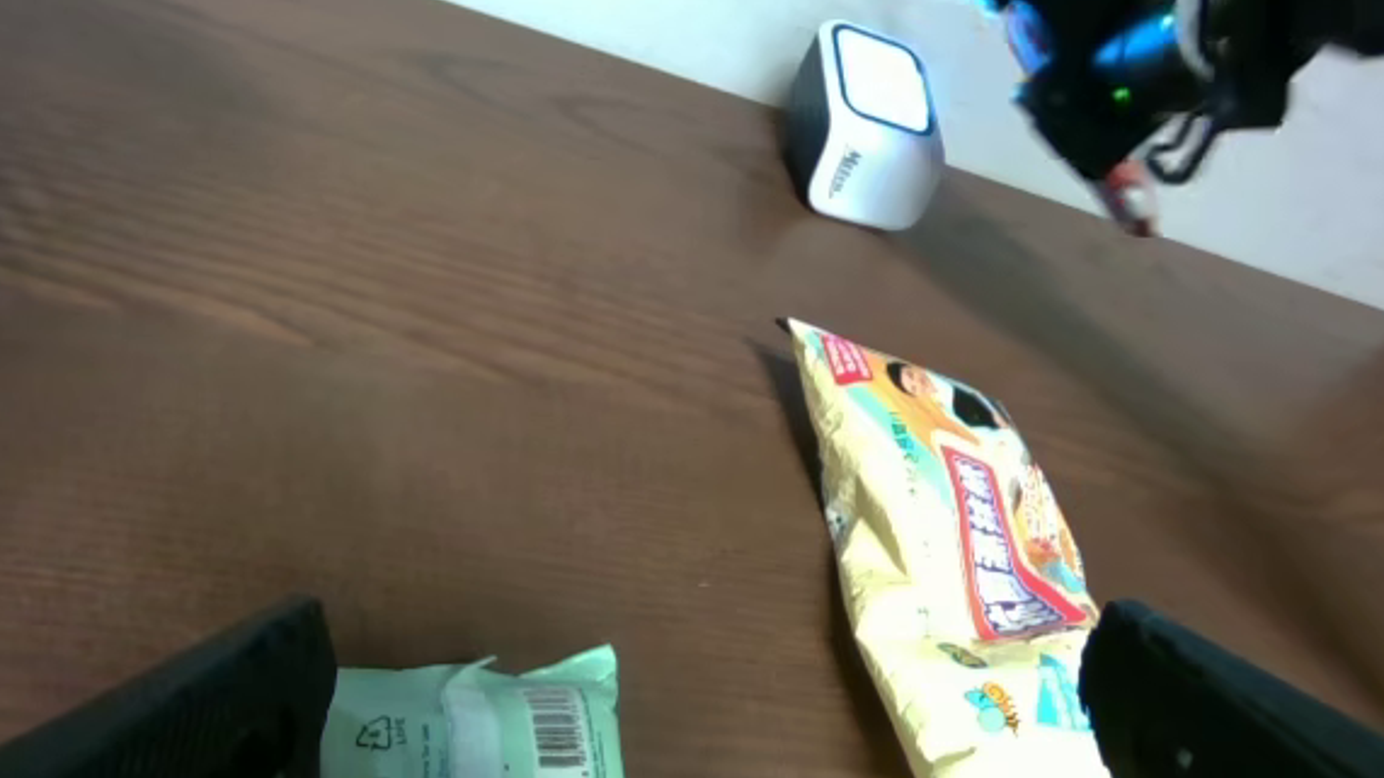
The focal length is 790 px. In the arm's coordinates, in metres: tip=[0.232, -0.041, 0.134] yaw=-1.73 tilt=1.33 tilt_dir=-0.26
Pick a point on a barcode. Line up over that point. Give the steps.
Barcode: pixel (556, 701)
Spot straight below the gripper: below the picture
Offset right in the picture ≈ 0.008 m
Offset up in the picture ≈ 0.049 m
Picture right, in the arm's axes = (cos(yaw), sin(yaw)) = (cos(-1.73), sin(-1.73)) = (-0.159, -0.987)
Picture up, in the arm's axes = (-sin(yaw), cos(yaw)) = (0.987, -0.159)
Move = offset right * picture right + offset up * picture up = 0.008 * (-0.159, -0.987) + 0.049 * (0.987, -0.159) = (0.047, -0.016) m
Goal = tip + move = (0.232, -0.041) + (0.047, -0.016) = (0.279, -0.057) m
Distance to move = sqrt(0.047^2 + (-0.016)^2) = 0.050 m
Already lined up (within 0.02 m)? 0.050 >= 0.02, so no
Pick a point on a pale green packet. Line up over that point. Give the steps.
Pale green packet: pixel (464, 730)
Spot straight below the gripper: below the picture
Offset right in the picture ≈ -0.014 m
Offset up in the picture ≈ 0.036 m
Picture right, in the arm's axes = (cos(yaw), sin(yaw)) = (cos(-1.73), sin(-1.73)) = (-0.159, -0.987)
Picture up, in the arm's axes = (-sin(yaw), cos(yaw)) = (0.987, -0.159)
Move = offset right * picture right + offset up * picture up = -0.014 * (-0.159, -0.987) + 0.036 * (0.987, -0.159) = (0.038, 0.008) m
Goal = tip + move = (0.232, -0.041) + (0.038, 0.008) = (0.270, -0.033) m
Distance to move = sqrt(0.038^2 + 0.008^2) = 0.039 m
Already lined up (within 0.02 m)? 0.039 >= 0.02, so no
